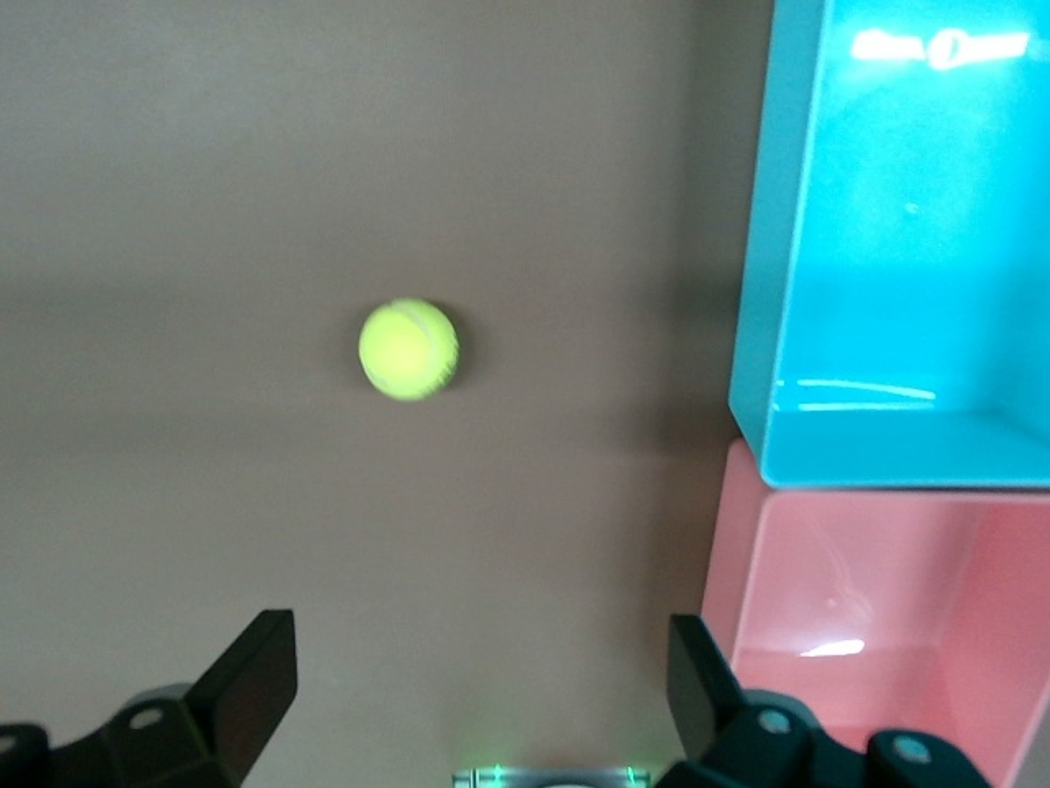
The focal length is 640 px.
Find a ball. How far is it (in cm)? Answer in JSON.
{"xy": [409, 348], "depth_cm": 41.4}
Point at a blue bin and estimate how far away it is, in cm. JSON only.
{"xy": [893, 247], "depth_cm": 44.1}
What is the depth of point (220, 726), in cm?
11.4
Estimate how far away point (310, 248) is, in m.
0.44
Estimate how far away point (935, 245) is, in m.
0.44
